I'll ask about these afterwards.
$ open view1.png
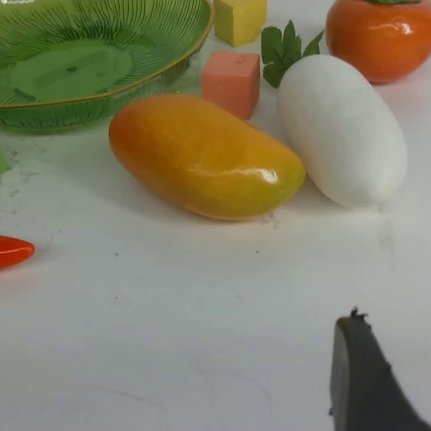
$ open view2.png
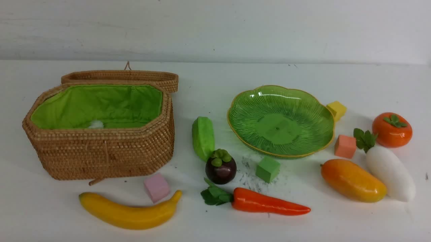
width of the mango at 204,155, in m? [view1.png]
approximately 0.060 m
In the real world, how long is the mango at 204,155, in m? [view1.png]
approximately 0.112 m
